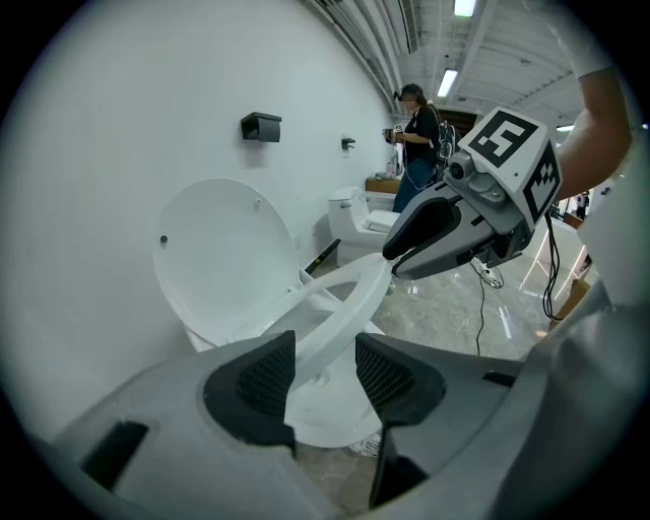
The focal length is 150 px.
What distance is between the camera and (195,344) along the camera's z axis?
10.92 inches

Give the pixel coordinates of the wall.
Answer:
(102, 152)

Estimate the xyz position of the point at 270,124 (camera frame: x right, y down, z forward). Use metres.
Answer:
(-0.246, -0.617, 0.550)

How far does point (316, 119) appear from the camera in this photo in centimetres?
92.6

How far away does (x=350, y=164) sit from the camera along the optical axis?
5.260ft

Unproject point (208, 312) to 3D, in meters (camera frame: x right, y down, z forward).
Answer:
(-0.290, 0.136, 0.321)

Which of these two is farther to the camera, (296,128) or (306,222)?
(306,222)

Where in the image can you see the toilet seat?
(339, 315)

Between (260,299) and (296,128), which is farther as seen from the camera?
(296,128)

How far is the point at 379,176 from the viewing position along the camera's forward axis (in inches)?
83.24

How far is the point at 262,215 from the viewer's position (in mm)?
413

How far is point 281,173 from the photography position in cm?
81.9

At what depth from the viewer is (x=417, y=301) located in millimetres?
944

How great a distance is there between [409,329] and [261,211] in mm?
953

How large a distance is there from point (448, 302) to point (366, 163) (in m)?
2.11

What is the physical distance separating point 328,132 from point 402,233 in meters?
1.41

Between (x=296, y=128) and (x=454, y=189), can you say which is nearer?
(x=454, y=189)

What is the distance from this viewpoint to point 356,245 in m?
1.22

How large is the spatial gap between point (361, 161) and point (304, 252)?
1582mm
